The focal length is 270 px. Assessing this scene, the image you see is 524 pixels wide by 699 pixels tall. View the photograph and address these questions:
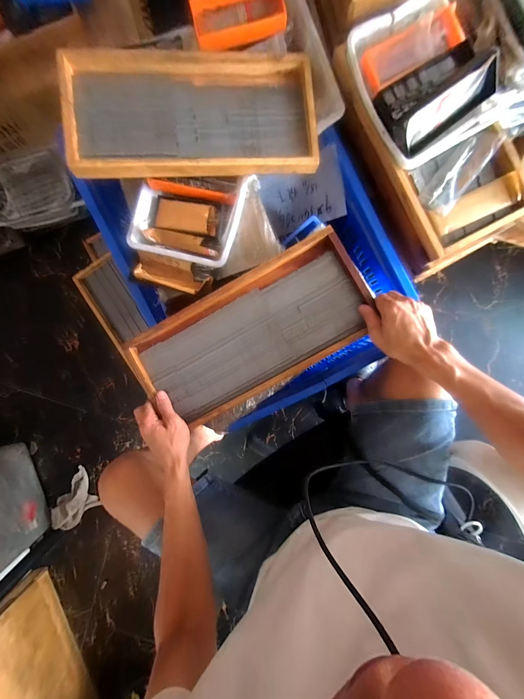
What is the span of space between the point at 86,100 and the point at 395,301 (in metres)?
0.615

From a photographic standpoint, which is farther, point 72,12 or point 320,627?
point 72,12

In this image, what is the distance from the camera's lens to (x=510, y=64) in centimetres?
54.3

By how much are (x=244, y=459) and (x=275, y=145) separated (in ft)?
3.105

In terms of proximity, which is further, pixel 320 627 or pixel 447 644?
pixel 320 627

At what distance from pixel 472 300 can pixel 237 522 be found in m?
1.034

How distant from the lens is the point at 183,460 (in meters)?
0.449

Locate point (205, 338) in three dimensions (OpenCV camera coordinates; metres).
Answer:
(-0.102, -0.020, 0.495)

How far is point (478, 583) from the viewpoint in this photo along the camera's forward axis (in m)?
0.200

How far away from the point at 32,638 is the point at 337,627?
1.365m

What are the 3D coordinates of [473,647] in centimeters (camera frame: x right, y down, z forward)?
(14.0, 19.6, 17.9)

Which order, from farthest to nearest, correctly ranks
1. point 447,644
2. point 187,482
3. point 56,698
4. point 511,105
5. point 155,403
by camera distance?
point 56,698, point 511,105, point 155,403, point 187,482, point 447,644

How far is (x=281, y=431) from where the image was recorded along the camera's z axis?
100.8cm

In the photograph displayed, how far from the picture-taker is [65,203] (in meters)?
0.911

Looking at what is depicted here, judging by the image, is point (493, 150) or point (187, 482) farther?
point (493, 150)

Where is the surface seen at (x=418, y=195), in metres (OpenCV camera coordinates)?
(0.308, -0.303, 0.533)

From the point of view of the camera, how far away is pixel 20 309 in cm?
104.2

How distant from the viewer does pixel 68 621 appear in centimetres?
107.1

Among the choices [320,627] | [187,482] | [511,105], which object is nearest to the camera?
[320,627]

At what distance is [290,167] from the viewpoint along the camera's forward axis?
20.07 inches

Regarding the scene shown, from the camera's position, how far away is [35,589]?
3.307ft

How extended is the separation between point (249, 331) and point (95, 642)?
1.488 metres

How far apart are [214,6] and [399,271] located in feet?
1.995
